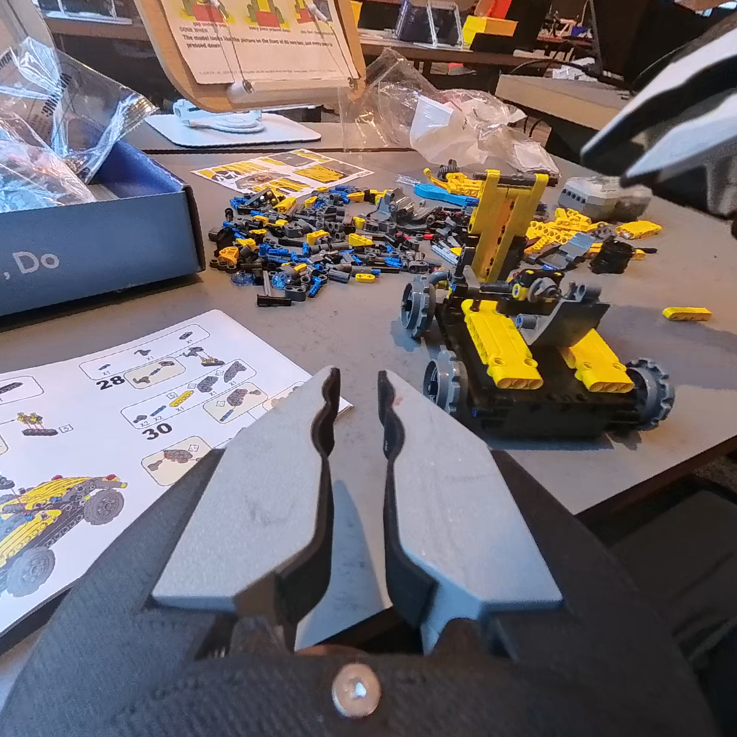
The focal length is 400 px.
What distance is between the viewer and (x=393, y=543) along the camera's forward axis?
0.07m

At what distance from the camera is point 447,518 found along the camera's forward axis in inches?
2.96

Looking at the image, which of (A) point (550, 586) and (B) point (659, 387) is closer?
(A) point (550, 586)

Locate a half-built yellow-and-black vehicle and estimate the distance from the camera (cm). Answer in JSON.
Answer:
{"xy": [529, 362], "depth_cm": 20.5}

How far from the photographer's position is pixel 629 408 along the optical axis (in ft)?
0.67

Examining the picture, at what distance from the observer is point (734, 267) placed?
0.45m

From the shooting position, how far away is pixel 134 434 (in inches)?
7.22

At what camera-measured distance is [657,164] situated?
0.676 ft

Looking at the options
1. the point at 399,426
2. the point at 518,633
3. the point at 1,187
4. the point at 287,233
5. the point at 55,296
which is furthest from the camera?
the point at 287,233

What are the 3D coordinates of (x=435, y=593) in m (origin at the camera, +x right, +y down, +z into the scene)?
(0.011, 0.038, 0.064)

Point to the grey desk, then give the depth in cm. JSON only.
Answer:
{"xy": [736, 346], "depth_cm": 32.0}

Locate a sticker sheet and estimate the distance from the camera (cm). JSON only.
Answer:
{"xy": [281, 175], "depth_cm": 51.0}

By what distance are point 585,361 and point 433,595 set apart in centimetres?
18.4

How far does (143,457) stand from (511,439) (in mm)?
183

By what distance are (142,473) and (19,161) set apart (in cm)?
26.3

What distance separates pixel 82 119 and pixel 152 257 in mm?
158

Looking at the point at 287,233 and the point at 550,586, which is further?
the point at 287,233

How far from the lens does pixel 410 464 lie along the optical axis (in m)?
0.09

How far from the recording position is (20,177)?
0.29 meters

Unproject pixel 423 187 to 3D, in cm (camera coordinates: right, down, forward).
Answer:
(6.6, -21.3, 51.0)
